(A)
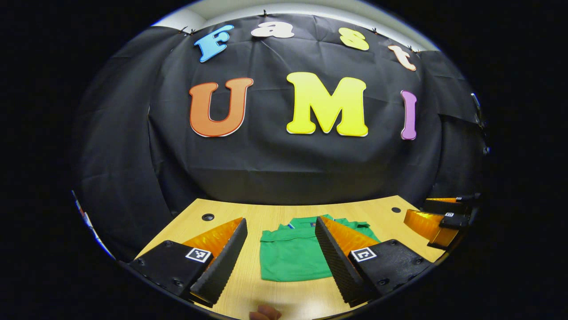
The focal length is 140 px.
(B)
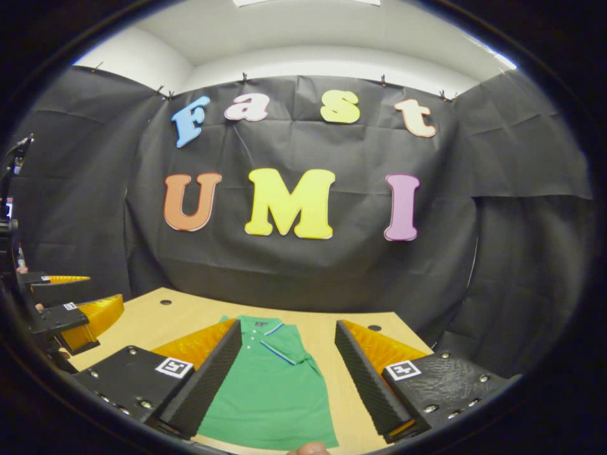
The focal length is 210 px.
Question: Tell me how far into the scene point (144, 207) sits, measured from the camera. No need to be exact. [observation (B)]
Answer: Around 78 cm

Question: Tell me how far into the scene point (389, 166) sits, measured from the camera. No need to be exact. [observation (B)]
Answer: Around 81 cm

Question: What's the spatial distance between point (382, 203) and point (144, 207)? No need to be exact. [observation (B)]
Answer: Around 112 cm

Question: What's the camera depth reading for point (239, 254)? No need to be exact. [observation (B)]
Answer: Around 81 cm

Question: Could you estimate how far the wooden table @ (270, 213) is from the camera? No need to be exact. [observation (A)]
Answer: Around 54 cm

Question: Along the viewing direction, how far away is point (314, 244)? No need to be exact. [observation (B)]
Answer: Around 81 cm

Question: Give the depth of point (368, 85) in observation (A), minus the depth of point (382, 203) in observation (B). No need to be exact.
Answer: -30 cm

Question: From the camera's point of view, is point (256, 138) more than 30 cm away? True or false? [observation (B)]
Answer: True

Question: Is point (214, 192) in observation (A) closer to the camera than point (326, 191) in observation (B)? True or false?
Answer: True

